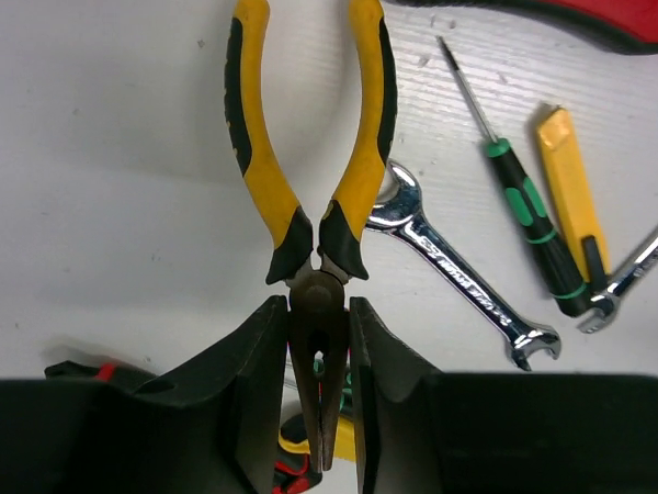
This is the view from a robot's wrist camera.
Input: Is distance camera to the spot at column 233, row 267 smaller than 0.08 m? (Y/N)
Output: N
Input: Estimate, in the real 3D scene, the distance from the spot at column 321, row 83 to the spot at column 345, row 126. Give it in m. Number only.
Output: 0.019
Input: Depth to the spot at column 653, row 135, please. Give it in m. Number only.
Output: 0.188
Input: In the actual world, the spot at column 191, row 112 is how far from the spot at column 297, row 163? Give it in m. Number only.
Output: 0.046
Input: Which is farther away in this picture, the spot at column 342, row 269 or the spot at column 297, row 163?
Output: spot at column 297, row 163
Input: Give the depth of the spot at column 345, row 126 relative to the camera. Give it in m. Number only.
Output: 0.175
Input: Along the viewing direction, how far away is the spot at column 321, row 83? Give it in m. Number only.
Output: 0.167
